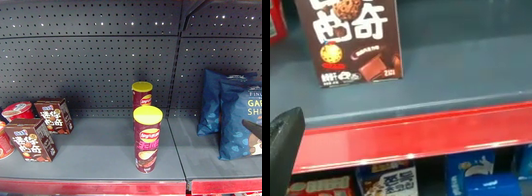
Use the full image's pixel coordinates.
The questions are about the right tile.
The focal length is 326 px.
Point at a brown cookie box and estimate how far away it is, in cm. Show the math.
Position in the image: (346, 21)
Edges: (303, 23), (396, 12)
Span in the image = √((396 - 303)² + (23 - 12)²) = 94 px
Real span ≈ 8.6 cm
Depth = focal length × real span / span in the image = 326 × 8.6 / 94 = 29.8 cm
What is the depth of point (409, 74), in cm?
35.2
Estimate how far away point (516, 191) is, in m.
0.570
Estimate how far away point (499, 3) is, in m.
0.489
